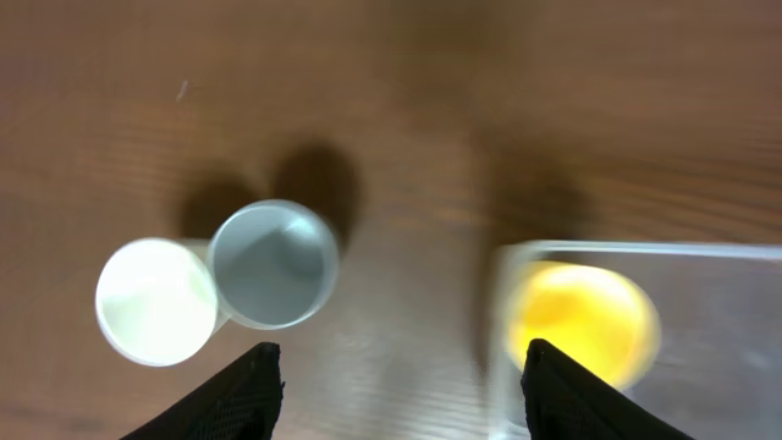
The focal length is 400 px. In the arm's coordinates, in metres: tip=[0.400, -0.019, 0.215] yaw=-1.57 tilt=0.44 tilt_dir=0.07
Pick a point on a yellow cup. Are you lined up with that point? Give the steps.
Yellow cup: at (582, 323)
Where the gripper would land: (402, 258)
Error right in the picture ≈ 0.121 m
Error up in the picture ≈ -0.035 m
Picture right, in the arm's axes = (cos(yaw), sin(yaw)) = (cos(-1.57), sin(-1.57)) = (0.001, -1.000)
Picture up, in the arm's axes = (-sin(yaw), cos(yaw)) = (1.000, 0.001)
Move = error right · picture right + error up · picture up = 0.121 · (0.001, -1.000) + (-0.035) · (1.000, 0.001) = (-0.035, -0.121) m
New position = tip + move = (0.400, -0.019) + (-0.035, -0.121) = (0.365, -0.140) m
Length of the move = √((-0.035)² + (-0.121)²) = 0.126 m
Lined up (within 0.02 m)? 0.126 ≥ 0.02, so no
